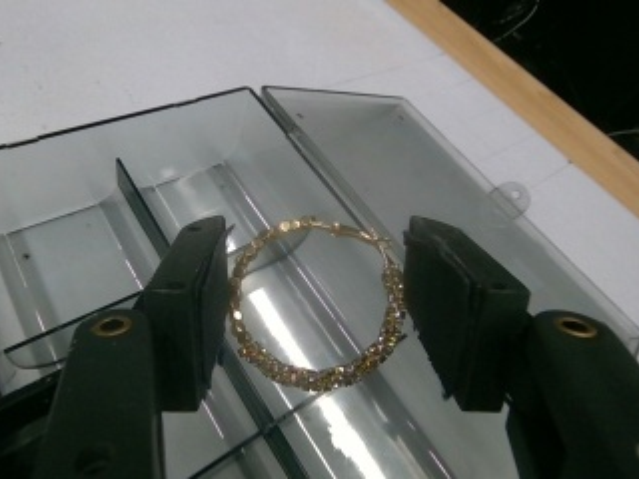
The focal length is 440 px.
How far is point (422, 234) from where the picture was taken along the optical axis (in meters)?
0.10

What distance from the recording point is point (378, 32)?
1.074 ft

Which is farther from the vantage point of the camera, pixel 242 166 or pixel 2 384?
pixel 242 166

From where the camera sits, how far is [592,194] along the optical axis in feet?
0.93

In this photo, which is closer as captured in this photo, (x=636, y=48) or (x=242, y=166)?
(x=242, y=166)

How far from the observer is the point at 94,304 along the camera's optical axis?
0.16 meters

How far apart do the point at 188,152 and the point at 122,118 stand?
4.1cm

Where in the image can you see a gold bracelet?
[314,300]

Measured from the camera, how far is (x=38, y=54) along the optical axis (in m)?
0.22

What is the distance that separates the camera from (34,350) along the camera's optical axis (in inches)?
5.64

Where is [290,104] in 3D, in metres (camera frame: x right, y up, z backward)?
(-0.017, 0.080, -0.255)

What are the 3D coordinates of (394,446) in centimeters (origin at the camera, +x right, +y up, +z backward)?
(2.7, -7.6, -16.3)

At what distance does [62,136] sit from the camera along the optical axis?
144mm

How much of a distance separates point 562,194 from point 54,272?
27.8 centimetres

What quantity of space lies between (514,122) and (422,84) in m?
0.07

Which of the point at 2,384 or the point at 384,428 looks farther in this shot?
the point at 384,428

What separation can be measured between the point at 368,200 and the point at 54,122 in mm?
161

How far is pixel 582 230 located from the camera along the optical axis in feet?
0.86
